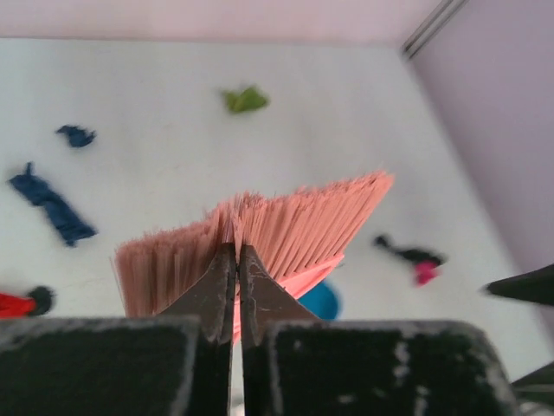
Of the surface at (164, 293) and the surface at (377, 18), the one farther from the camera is the surface at (377, 18).
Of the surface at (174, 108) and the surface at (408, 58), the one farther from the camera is the surface at (408, 58).
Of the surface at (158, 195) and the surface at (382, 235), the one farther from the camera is the surface at (382, 235).
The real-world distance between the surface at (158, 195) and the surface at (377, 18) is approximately 58.9 cm.
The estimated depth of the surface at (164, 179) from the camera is 53.4 cm.
